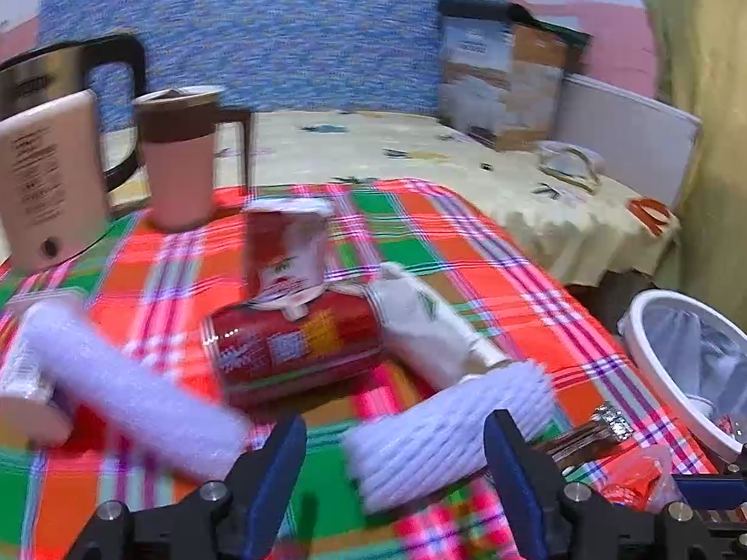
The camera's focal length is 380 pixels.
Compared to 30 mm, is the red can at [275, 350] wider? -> yep
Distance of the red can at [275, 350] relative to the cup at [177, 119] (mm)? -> 253 mm
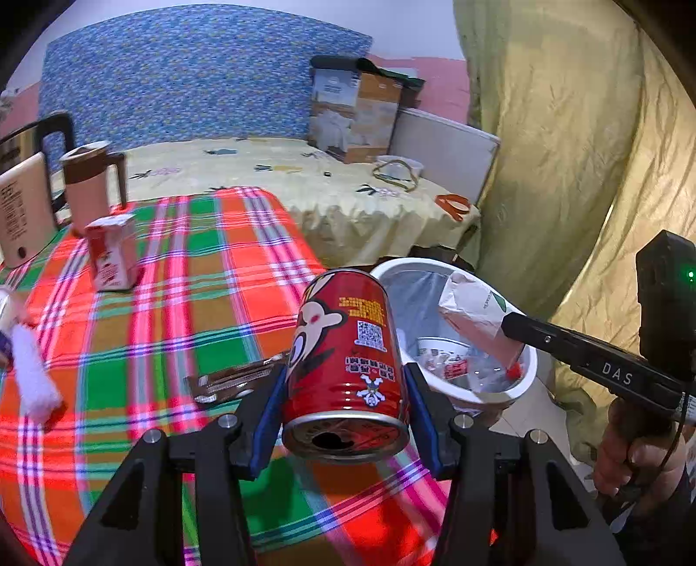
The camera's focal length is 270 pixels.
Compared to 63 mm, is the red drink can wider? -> nope
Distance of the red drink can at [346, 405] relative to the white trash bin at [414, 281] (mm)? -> 332 mm
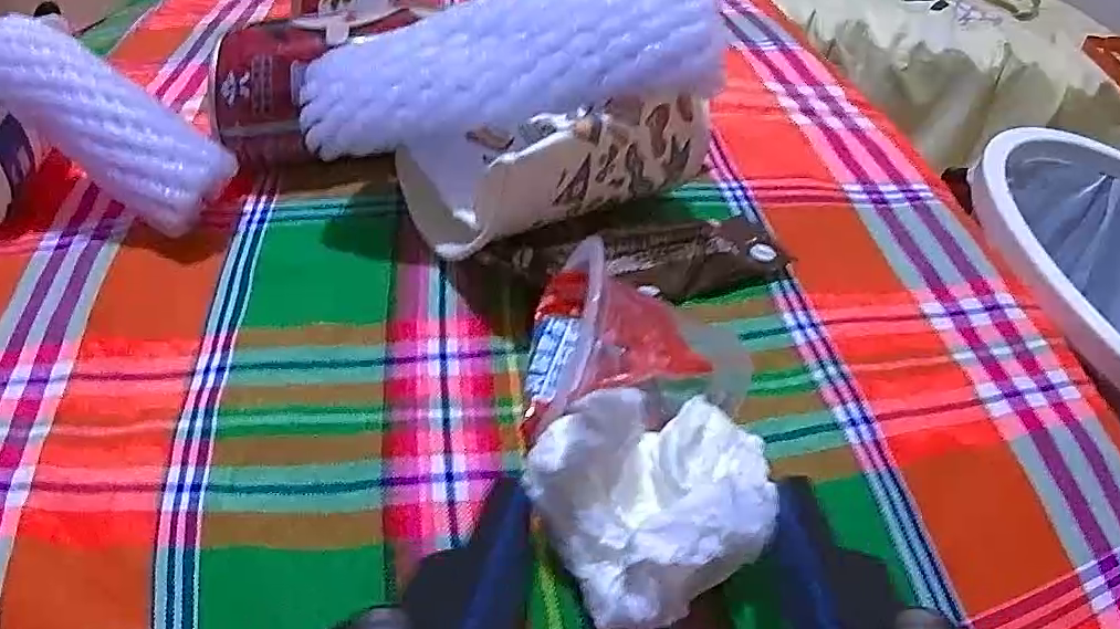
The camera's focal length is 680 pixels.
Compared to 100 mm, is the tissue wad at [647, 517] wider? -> nope
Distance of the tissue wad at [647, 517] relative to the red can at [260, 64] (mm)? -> 177 mm
